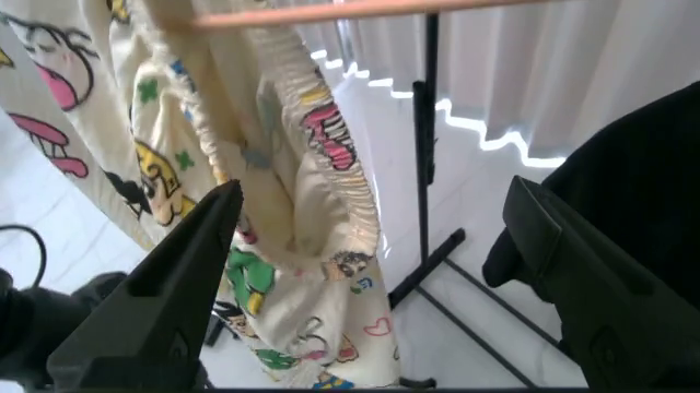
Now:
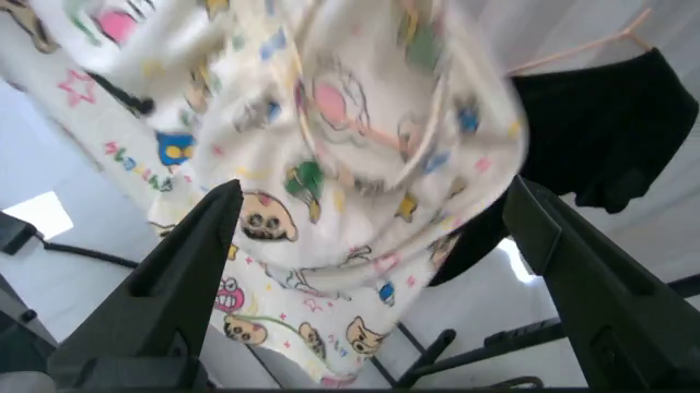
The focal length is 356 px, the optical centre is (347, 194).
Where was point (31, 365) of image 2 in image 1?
out of view
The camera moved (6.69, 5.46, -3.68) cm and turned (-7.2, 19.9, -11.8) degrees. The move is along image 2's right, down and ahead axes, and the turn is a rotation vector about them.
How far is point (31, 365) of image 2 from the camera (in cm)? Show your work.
Match in image 1: out of view, so can't triangulate
Depth by eye: about 31.8 cm
